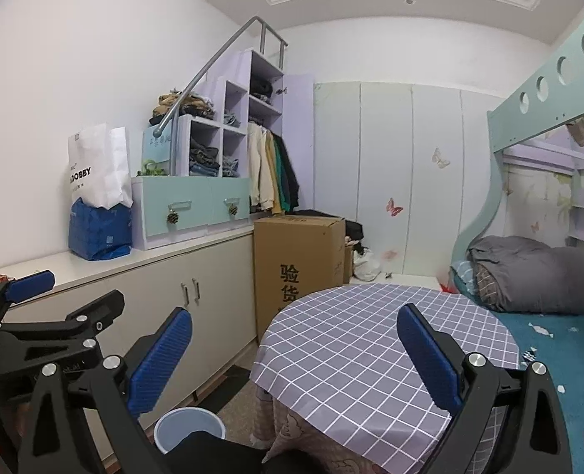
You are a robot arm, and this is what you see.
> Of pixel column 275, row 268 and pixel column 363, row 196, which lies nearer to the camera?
pixel column 275, row 268
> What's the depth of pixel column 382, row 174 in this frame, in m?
approx. 1.75 m
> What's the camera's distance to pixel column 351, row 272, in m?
approx. 1.70 m
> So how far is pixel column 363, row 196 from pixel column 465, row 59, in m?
approx. 1.48 m
